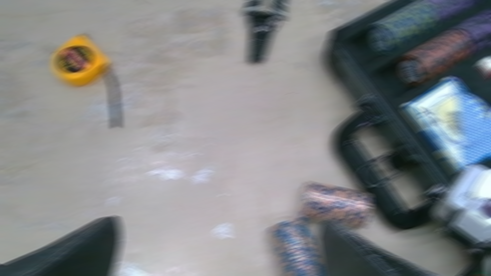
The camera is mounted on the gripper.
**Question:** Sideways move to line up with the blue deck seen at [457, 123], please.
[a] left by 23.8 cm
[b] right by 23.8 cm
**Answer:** [b] right by 23.8 cm

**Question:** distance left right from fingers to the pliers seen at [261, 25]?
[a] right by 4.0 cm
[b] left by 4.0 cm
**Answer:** [a] right by 4.0 cm

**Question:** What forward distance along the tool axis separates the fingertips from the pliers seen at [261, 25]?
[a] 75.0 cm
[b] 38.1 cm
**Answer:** [b] 38.1 cm

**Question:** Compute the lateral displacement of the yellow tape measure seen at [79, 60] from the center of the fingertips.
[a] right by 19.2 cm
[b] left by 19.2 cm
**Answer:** [b] left by 19.2 cm

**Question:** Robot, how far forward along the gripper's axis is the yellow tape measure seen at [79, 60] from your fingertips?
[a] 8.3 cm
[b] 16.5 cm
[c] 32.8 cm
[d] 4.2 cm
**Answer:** [c] 32.8 cm

